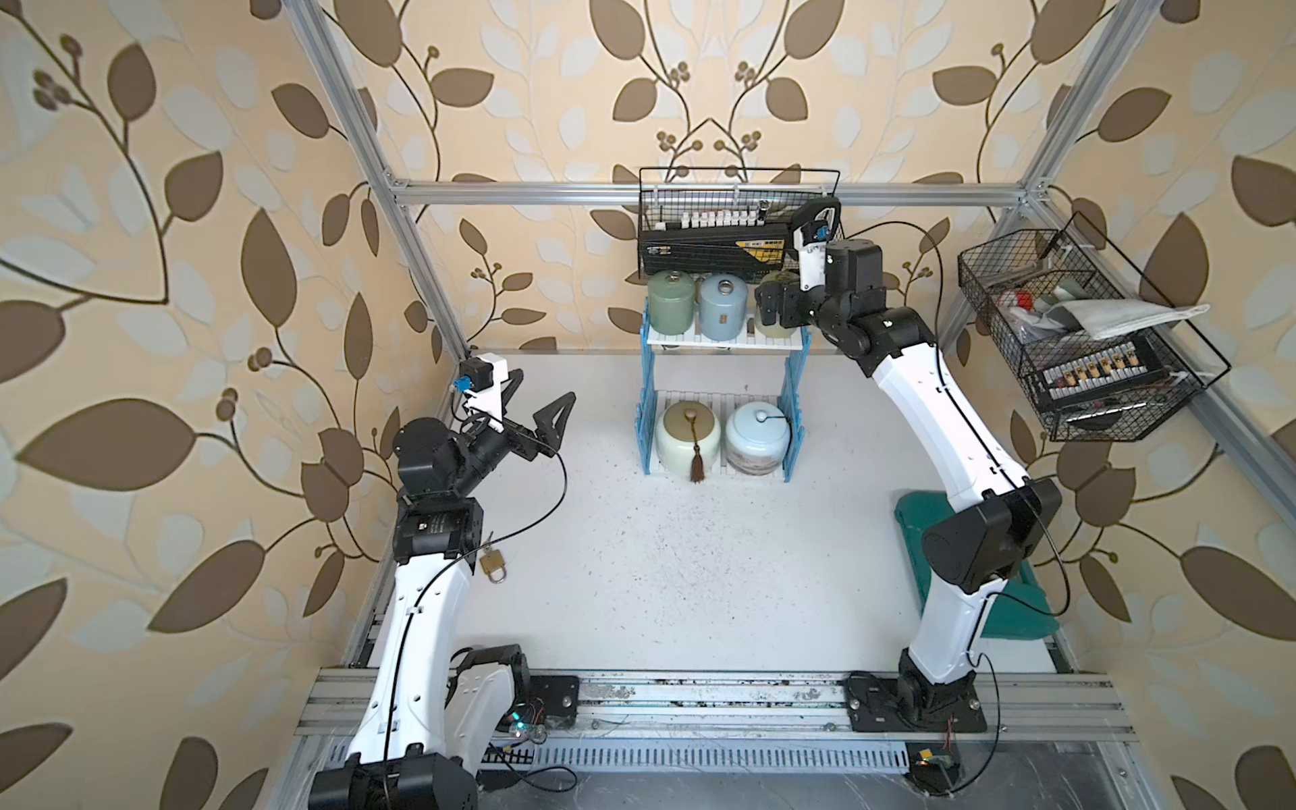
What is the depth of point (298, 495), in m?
0.741
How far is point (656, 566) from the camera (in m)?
0.894
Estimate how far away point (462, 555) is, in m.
0.524
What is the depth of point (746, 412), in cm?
94.4
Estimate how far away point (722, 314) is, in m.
0.815
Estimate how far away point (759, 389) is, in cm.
115.2
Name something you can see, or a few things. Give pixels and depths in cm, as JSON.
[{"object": "pale blue round jar", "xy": [757, 435], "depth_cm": 91.7}, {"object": "cream jar with tassel", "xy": [688, 432], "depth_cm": 92.8}, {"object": "aluminium frame rail", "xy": [391, 196], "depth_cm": 93.2}]
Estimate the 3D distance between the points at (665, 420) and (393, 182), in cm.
67.0
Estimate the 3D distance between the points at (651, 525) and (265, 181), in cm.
79.3
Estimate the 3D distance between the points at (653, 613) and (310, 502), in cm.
56.6
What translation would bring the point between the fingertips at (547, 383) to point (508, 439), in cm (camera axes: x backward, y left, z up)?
6.9, 3.2, -7.3
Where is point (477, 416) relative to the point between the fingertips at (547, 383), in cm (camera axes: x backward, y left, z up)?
11.3, 5.4, -4.3
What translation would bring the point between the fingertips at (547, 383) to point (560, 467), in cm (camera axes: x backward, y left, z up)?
12.6, -4.6, -10.1
